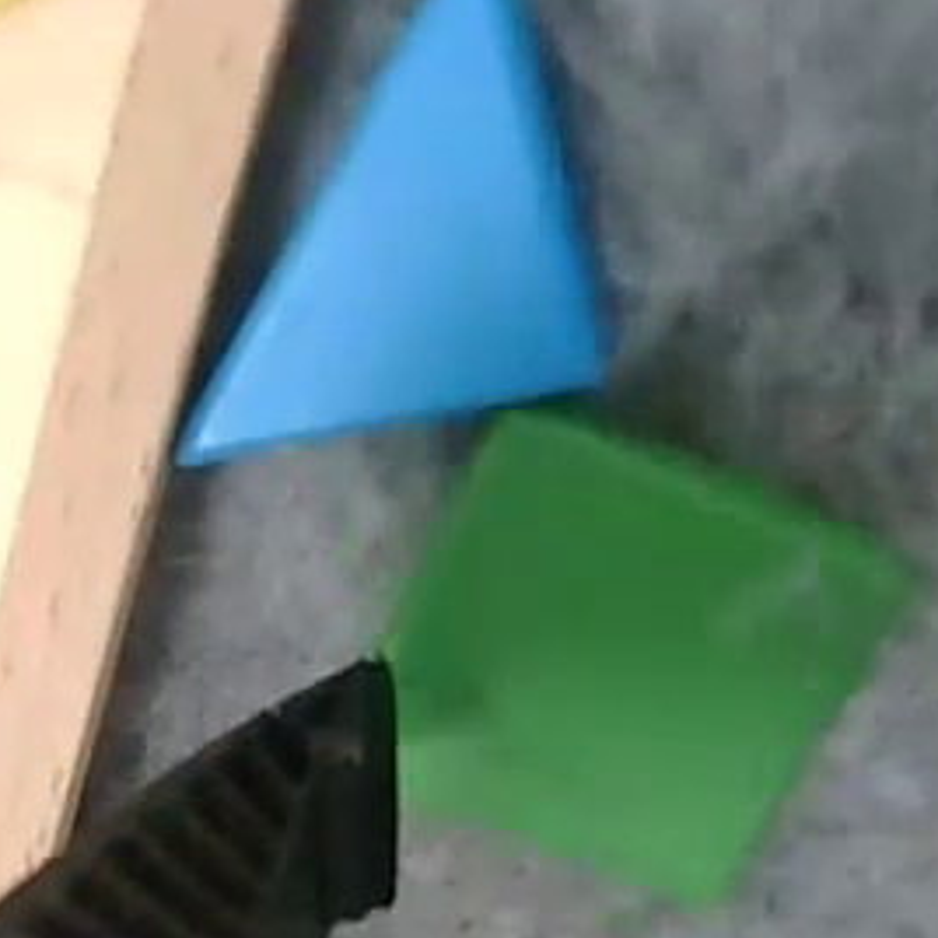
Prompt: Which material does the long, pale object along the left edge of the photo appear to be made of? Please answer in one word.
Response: Wood

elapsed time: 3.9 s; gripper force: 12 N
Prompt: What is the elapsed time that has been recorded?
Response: The recorded elapsed time is 3.9 s.

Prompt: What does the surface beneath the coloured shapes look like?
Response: The surface is grey and mottled.

Prompt: I'd like the distance from the camera to the green square at (x=642, y=649). Answer in cm.
Response: 12.4

Prompt: For my lab report, what is the width of the green square at (x=642, y=649), in cm?
Response: 3.4

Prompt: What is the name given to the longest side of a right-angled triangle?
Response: The longest side of a right-angled triangle is called the hypotenuse.

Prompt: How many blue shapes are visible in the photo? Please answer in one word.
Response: One

Prompt: depth of the blue triangle at (x=414, y=274)
Answer in cm.
Response: 11.4

